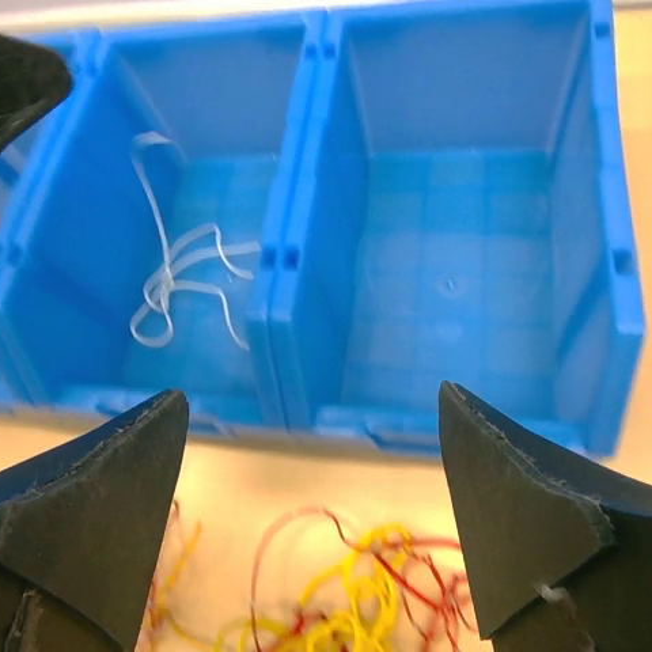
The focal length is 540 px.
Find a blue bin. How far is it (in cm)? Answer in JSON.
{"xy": [458, 247], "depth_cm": 35.1}
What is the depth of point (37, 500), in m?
0.07
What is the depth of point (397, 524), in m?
0.29
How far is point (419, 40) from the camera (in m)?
0.31
